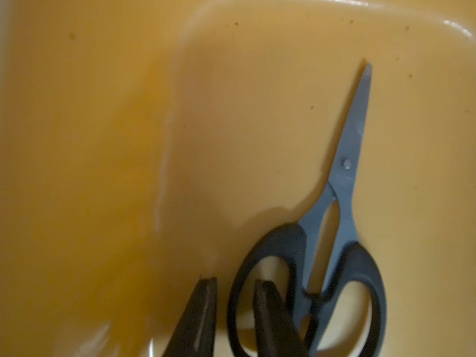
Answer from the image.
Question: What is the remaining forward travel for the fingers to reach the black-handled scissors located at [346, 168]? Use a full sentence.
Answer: Depth-wise, along the approach, the black-handled scissors located at [346, 168] lies in front of the fingers by 23 millimetres.

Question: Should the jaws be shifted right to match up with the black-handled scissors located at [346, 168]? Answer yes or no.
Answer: yes

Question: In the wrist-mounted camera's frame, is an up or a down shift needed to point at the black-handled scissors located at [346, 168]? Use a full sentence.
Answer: Going by the hand-eye camera, the hand must shift toward the black-handled scissors located at [346, 168] up.

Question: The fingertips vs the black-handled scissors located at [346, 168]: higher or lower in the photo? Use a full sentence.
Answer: The fingertips are lower in the photo.

